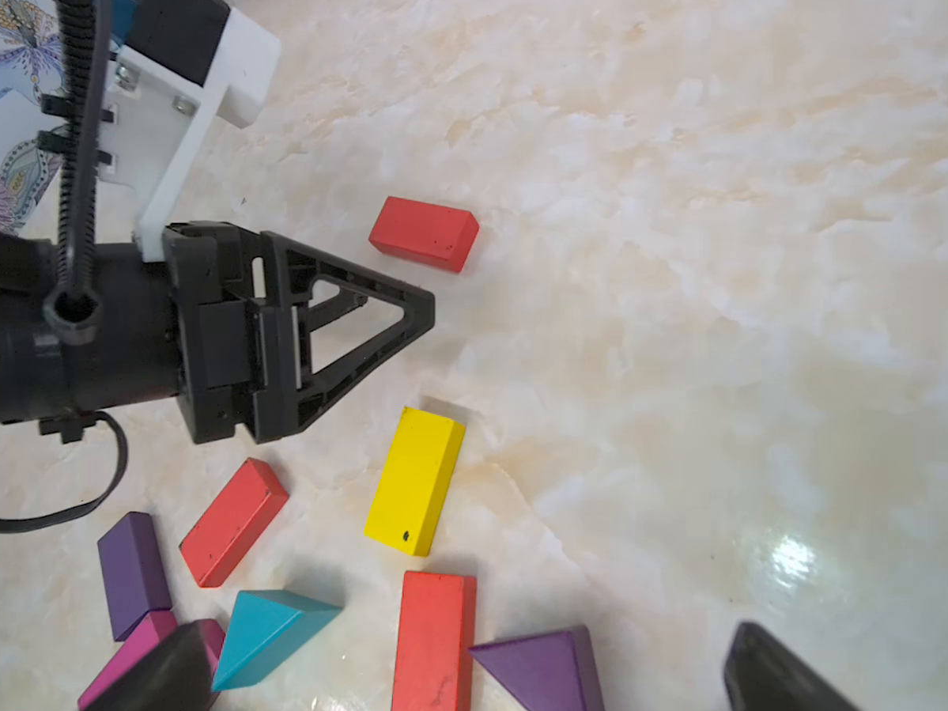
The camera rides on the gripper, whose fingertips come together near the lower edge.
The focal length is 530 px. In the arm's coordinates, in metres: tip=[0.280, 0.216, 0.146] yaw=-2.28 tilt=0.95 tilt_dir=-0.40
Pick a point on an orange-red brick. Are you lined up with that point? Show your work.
Orange-red brick: at (436, 661)
Going straight down, the gripper lands at: (604, 639)
Gap right in the image ≈ -0.065 m
Gap up in the image ≈ -0.008 m
Image right, in the arm's axes = (cos(yaw), sin(yaw)) = (cos(-2.28), sin(-2.28)) = (-0.651, -0.759)
Image up, in the arm's axes = (-sin(yaw), cos(yaw)) = (0.759, -0.651)
Move = gap right × image right + gap up × image up = -0.065 × (-0.651, -0.759) + (-0.008) × (0.759, -0.651) = (0.036, 0.055) m
New position = tip + move = (0.280, 0.216) + (0.036, 0.055) = (0.316, 0.271) m
Distance to move = √(0.036² + 0.055²) = 0.066 m
Lined up (within 0.02 m)? 0.066 ≥ 0.02, so no
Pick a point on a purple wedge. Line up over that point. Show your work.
Purple wedge: at (553, 684)
Going straight down, the gripper lands at: (604, 639)
Gap right in the image ≈ -0.013 m
Gap up in the image ≈ -0.012 m
Image right, in the arm's axes = (cos(yaw), sin(yaw)) = (cos(-2.28), sin(-2.28)) = (-0.651, -0.759)
Image up, in the arm's axes = (-sin(yaw), cos(yaw)) = (0.759, -0.651)
Move = gap right × image right + gap up × image up = -0.013 × (-0.651, -0.759) + (-0.012) × (0.759, -0.651) = (-0.001, 0.018) m
New position = tip + move = (0.280, 0.216) + (-0.001, 0.018) = (0.279, 0.234) m
Distance to move = √((-0.001)² + 0.018²) = 0.018 m
Lined up already (within 0.02 m)? 0.018 < 0.02, so yes
